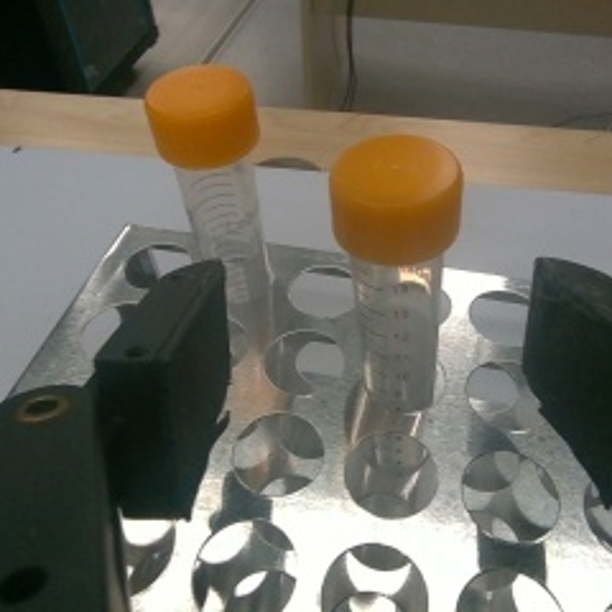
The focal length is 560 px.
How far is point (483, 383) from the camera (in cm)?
12.6
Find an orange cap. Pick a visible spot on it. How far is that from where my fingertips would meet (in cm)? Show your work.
Where the fingertips would meet: pixel (382, 338), depth: about 11.2 cm
Orange cap: pixel (197, 100), depth: about 10.2 cm
Ahead = object depth - fingertip depth = 10.2 - 11.2 = -1.0 cm
Right of the fingertips: about -3.5 cm
Down from the fingertips: about -4.5 cm
Distance = sqrt(ahead^2 + right^2 + down^2) = sqrt((-1.0)^2 + (-3.5)^2 + (-4.5)^2) = 5.8 cm
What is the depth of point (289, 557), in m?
0.10
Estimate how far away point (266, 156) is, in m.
0.35
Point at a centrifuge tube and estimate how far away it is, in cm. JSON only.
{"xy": [396, 172], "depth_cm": 8.5}
